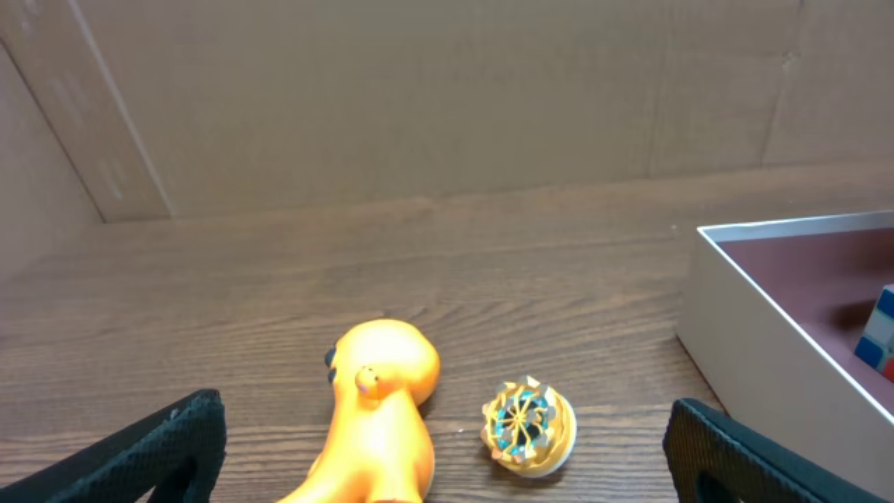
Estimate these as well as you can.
[request] Tell me how far into the scene the small round gold toy at (528, 432) sits, measured from the camera. I need it in centimeters.
[reply] 24.6 cm.
[request] What's the small round gold toy at (528, 432)'s width? I need it in centimeters.
[reply] 5.0 cm.
[request] Distance from the small round gold toy at (528, 432) to the orange dinosaur toy at (373, 465)? I need it in centimeters.
[reply] 8.9 cm.
